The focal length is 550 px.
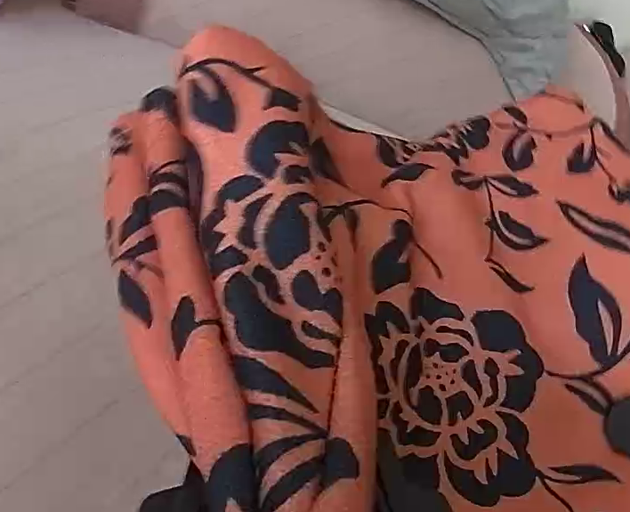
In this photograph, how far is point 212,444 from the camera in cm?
9.1

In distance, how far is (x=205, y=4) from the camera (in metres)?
0.53

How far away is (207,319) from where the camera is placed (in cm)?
10.4

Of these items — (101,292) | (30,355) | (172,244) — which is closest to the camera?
(172,244)

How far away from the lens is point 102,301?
29.4cm

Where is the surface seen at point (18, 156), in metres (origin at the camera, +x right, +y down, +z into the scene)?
(-0.199, -0.071, 0.329)

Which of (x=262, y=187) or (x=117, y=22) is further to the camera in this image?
(x=117, y=22)

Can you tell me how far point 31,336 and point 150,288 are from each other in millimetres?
184

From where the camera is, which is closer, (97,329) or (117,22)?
(97,329)

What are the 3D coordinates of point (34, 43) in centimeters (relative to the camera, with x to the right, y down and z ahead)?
(-24.7, -19.7, 42.0)

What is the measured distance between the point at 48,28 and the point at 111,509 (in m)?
0.44

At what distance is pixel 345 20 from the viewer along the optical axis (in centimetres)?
56.4

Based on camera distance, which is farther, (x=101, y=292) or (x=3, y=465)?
(x=101, y=292)

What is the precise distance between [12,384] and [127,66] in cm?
33.5

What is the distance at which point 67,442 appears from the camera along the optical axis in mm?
230

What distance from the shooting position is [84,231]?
319 millimetres

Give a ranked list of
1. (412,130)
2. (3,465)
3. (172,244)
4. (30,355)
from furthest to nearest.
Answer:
(412,130) → (30,355) → (3,465) → (172,244)

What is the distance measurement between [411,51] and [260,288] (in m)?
0.56

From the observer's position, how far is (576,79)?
0.72 metres

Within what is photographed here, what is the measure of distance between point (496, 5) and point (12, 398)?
0.57 meters

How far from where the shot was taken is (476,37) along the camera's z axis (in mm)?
588

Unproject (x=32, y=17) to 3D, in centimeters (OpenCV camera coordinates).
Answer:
(-26.8, -23.8, 44.6)

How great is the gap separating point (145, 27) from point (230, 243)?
506 mm
